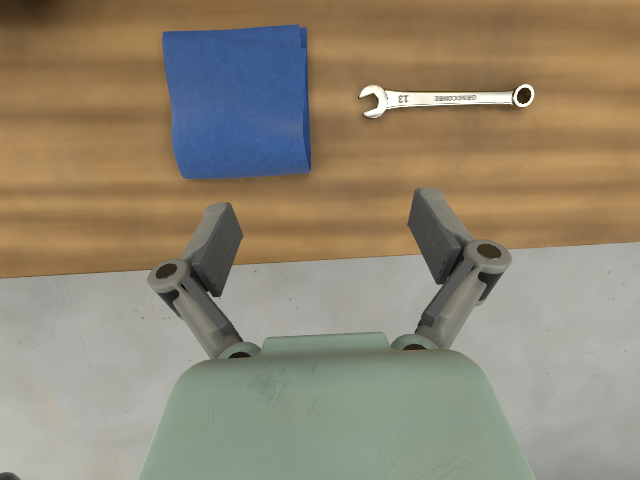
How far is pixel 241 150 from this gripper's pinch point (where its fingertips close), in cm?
13.1

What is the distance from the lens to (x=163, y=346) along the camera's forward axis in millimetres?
1269

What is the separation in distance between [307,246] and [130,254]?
190mm

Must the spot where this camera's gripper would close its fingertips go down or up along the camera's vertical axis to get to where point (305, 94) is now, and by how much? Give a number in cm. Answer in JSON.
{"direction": "up", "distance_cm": 12.4}

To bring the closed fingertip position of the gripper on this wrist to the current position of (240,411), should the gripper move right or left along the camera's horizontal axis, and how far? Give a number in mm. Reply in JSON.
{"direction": "left", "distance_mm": 17}

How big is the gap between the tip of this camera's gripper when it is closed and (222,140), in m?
0.14

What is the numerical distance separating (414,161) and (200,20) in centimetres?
24.0

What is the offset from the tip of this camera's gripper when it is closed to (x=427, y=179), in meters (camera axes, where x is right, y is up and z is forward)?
(0.114, 0.050, 0.124)

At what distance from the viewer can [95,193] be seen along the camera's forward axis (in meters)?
0.24

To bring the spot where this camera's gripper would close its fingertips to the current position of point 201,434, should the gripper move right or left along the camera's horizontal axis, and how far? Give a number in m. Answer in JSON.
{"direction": "left", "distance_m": 0.024}

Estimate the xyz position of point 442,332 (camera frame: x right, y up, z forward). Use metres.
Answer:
(0.038, -0.029, 0.075)

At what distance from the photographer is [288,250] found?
26.8cm

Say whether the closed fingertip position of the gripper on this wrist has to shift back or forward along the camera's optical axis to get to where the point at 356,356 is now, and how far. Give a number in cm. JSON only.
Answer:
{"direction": "back", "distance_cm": 8.0}

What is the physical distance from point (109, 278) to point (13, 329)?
56.7 centimetres

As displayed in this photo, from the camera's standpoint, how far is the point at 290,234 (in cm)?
26.4

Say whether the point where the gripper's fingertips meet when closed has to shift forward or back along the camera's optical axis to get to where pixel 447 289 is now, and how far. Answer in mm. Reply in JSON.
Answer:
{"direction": "back", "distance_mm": 56}

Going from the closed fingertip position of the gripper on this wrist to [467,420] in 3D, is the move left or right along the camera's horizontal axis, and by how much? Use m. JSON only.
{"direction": "right", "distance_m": 0.025}

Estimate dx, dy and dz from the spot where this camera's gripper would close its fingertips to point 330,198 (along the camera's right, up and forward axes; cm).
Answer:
(1.0, 2.9, 12.3)

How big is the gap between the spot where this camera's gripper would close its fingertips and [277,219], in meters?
0.13

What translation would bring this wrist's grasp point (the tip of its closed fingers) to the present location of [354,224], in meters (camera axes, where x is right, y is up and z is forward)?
(0.036, 0.002, 0.130)
